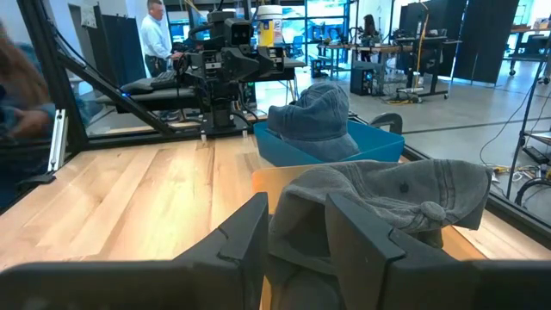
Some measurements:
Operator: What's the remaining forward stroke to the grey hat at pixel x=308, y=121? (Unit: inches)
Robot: 14.4 in along the approach axis.
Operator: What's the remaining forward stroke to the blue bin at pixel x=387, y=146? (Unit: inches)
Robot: 13.4 in along the approach axis.
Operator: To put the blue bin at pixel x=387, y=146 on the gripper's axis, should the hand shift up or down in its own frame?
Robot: Go down.
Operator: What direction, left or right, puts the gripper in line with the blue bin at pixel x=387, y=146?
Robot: From what I can see, right.
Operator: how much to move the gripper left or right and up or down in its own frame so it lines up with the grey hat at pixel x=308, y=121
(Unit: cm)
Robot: Move 4.7 cm to the right and 5.4 cm down.
